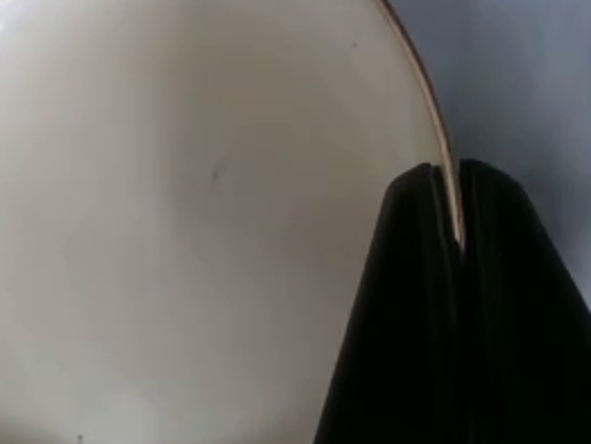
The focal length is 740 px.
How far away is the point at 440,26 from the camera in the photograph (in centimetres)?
67.3

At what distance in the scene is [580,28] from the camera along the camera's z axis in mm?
641

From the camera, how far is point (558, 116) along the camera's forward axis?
657mm

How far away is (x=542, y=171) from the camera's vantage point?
0.667 m

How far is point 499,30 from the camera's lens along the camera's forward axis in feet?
2.166

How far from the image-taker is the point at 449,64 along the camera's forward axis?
2.222ft

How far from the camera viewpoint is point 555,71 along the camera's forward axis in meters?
0.652

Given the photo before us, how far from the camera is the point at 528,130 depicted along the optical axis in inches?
26.23

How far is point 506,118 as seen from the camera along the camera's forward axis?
670mm
